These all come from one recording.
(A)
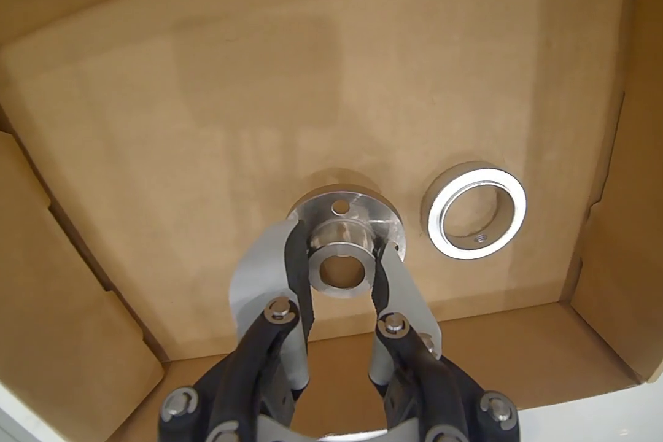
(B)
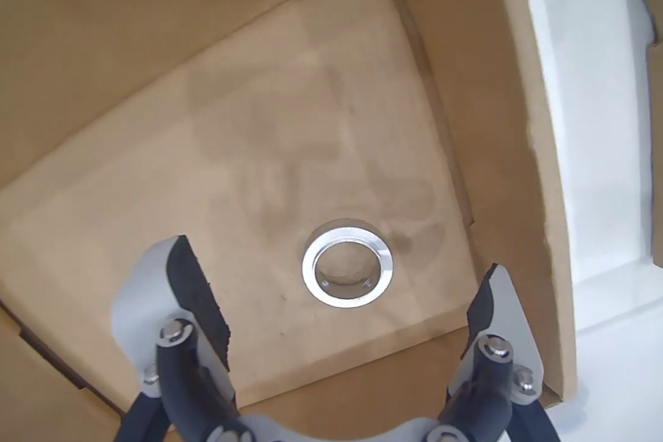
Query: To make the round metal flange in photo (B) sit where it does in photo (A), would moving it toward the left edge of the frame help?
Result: no
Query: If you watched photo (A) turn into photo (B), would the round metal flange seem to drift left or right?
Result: left
